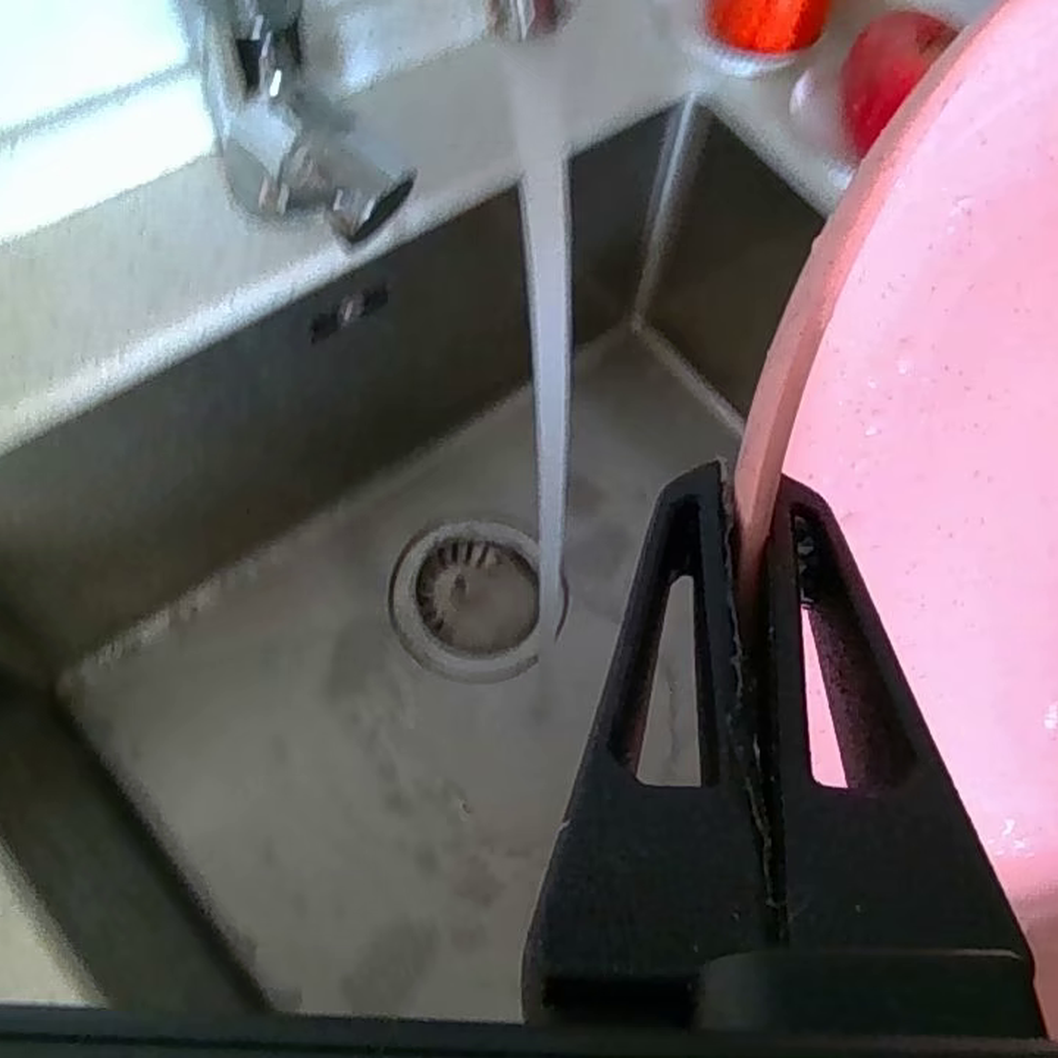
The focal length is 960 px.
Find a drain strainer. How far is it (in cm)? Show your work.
Position in the image: (462, 597)
Edges: (463, 522), (463, 679)
Apparent size = 679 - 522 = 157 px
True size ≈ 11.0 cm
Depth = focal length × true size / apparent size = 960 × 11.0 / 157 = 67.3 cm
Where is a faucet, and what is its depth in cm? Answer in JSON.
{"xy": [304, 163], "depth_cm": 40.6}
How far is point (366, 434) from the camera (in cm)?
61.3
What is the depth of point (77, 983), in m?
0.334
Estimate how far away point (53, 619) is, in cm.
53.1
